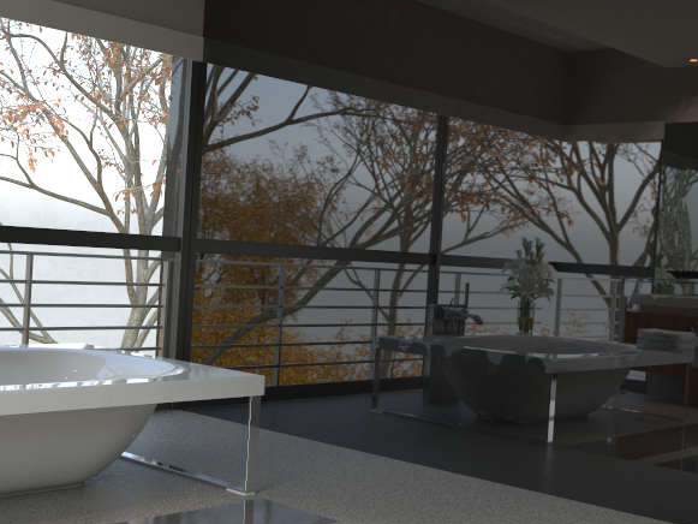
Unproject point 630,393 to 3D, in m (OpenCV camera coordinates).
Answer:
(1.20, 0.57, 4.70)

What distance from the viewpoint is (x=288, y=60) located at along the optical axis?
20.0 feet

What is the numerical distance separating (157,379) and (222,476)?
2.78 ft

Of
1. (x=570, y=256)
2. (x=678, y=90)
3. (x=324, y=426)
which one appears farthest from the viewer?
(x=324, y=426)

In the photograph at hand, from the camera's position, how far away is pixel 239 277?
631 centimetres

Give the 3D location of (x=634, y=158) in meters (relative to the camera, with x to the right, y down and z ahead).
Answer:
(1.23, -0.45, 4.73)

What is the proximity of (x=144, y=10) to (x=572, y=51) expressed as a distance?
2.63m

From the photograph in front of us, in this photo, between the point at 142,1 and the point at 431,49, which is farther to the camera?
the point at 142,1

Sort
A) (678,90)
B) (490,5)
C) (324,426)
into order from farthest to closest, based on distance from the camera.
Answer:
(324,426) → (490,5) → (678,90)

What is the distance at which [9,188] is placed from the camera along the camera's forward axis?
729cm

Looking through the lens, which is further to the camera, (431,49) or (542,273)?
(431,49)

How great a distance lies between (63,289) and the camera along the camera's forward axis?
303 inches

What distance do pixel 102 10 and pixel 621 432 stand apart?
3.62 m

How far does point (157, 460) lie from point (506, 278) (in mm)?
1870

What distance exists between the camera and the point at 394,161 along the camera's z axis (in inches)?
220

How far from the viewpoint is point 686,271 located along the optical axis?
180 inches

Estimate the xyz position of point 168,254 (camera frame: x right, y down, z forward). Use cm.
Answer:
(-182, -8, 1067)

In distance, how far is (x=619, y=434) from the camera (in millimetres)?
4727

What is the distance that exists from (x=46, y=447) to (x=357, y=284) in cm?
218

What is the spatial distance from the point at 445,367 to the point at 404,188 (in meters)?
0.94

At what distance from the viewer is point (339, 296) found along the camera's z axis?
5794 millimetres

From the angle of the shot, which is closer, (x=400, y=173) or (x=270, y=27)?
(x=400, y=173)

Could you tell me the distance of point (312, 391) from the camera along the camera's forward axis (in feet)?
19.3
